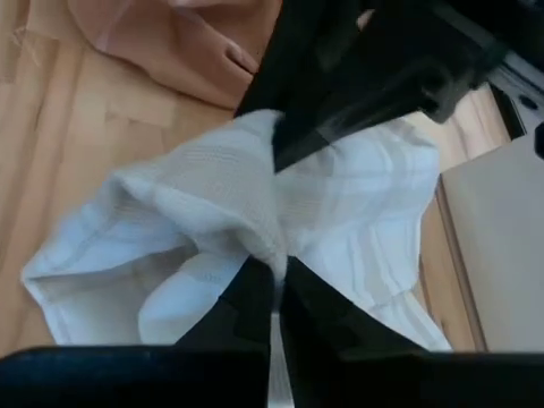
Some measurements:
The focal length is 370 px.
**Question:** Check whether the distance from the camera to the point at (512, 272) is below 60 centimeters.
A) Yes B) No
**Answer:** A

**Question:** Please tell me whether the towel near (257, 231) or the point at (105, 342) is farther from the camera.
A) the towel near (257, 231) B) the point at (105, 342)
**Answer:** B

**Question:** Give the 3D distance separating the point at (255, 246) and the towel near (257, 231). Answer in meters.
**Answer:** 0.004 meters

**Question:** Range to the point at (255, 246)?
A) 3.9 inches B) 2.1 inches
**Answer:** A

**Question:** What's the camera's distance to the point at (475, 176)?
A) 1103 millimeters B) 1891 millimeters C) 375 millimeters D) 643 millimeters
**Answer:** C

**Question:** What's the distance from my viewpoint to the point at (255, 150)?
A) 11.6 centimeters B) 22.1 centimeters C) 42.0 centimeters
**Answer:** A

